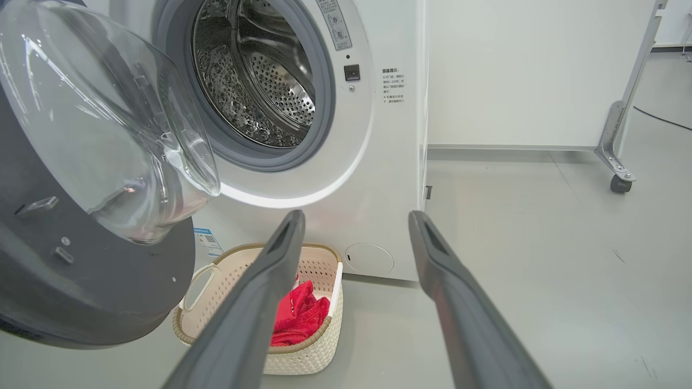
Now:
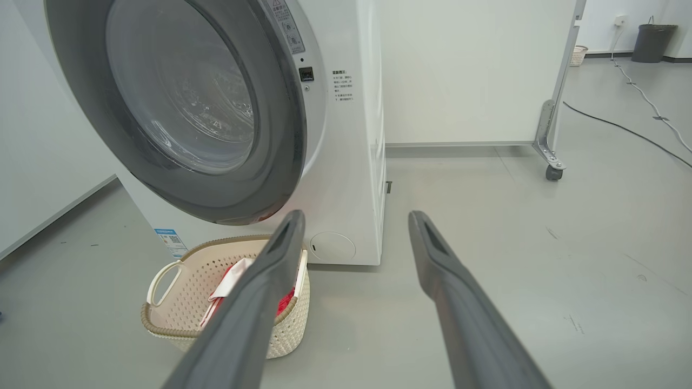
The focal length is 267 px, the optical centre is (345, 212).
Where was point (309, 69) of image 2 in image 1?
[355, 67]
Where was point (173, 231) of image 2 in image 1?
[208, 231]
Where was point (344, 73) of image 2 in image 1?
[395, 72]
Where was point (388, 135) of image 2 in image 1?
[432, 135]
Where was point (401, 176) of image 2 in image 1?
[444, 181]
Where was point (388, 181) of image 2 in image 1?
[428, 186]
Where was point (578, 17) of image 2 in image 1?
[661, 6]
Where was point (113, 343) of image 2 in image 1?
[147, 339]
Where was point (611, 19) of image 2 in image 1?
[685, 8]
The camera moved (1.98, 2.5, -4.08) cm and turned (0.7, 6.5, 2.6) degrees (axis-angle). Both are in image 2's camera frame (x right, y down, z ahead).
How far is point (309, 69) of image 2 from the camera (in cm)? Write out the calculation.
In image 1: (355, 67)
Lens distortion: small
Without the rotation = (355, 67) rotated by (-0.7, -6.5, -2.6) degrees = (318, 71)
Shift in x = 318 - 309 = 9 px, too small to triangulate
Depth by eye ≈ 41.7 cm
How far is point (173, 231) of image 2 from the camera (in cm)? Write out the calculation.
In image 1: (208, 231)
Lens distortion: small
Without the rotation = (208, 231) rotated by (-0.7, -6.5, -2.6) degrees = (168, 243)
Shift in y = 243 - 231 = 12 px
Pixels from centre = 243 - 212 = 31 px
Depth = (focal length * move down - pixels from centre * move ahead) / shift = (267 * 2.5 - 31 * (-4.08)) / 12 = (667.5 - (-126.48)) / 12 = 793.98 / 12 = 66.2 cm
